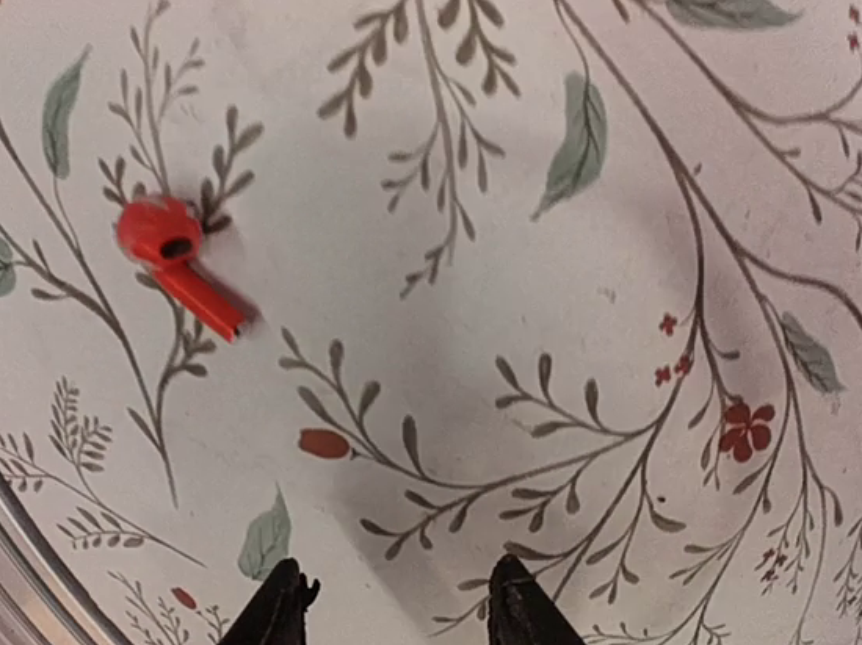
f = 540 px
Q1. how do i move the hand so it points straight at the red earbud at (159, 232), left/right and up/down
No need to be exact.
A1. 0.04 m to the left, then 0.06 m up

Q2. Ignoring left-right and up-down, how far ahead of the fingers along the tool axis is the red earbud at (159, 232)? No need to be exact.
A2. 0.02 m

